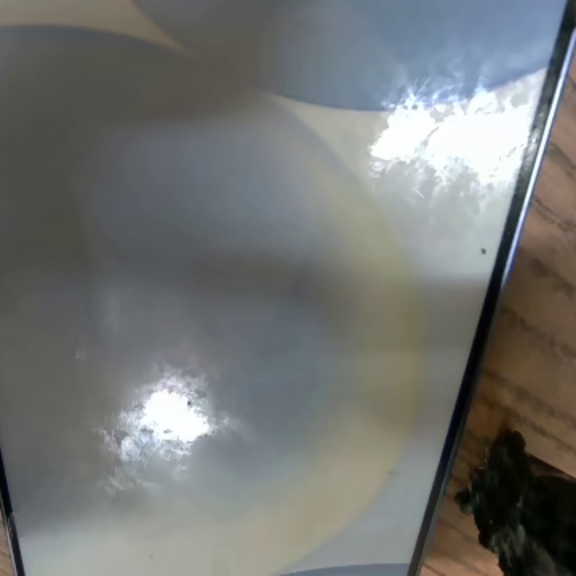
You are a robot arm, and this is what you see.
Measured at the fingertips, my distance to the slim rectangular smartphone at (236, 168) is 5.5 centimeters.
